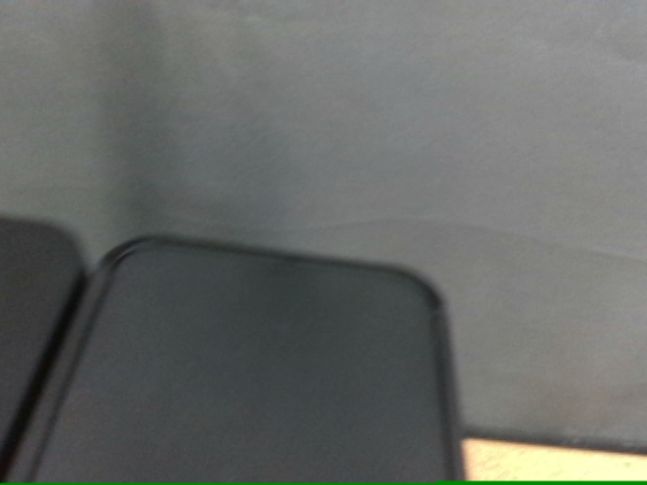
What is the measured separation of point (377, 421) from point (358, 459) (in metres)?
0.013

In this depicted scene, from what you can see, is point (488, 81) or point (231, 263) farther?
point (488, 81)

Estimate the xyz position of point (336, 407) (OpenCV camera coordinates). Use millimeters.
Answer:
(1, 48, 182)

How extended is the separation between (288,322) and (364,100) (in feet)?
0.588

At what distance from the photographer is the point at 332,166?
36.7 centimetres

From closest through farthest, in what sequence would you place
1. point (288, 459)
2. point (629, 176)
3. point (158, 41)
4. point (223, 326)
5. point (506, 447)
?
point (288, 459), point (223, 326), point (158, 41), point (629, 176), point (506, 447)

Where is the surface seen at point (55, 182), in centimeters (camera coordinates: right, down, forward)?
(-17.1, -3.6, 38.3)

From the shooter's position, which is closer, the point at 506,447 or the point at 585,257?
the point at 585,257

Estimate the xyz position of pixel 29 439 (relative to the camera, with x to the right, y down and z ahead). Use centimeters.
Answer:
(-8.0, 5.2, 16.3)

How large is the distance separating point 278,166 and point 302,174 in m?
0.016

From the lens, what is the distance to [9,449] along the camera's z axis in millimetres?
161

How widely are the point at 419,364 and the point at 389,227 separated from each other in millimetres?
214

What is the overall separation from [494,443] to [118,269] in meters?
0.402

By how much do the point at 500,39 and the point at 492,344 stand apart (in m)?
0.238

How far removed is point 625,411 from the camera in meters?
0.518

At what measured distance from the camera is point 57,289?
0.641 feet

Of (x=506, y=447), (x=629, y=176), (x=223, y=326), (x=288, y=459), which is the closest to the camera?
(x=288, y=459)

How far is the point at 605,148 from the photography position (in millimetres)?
373

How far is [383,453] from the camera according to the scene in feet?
0.569

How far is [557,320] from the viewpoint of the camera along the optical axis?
45.7 centimetres

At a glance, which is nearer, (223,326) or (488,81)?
(223,326)

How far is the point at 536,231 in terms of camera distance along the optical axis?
1.346 feet

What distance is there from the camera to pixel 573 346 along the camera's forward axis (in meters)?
0.472
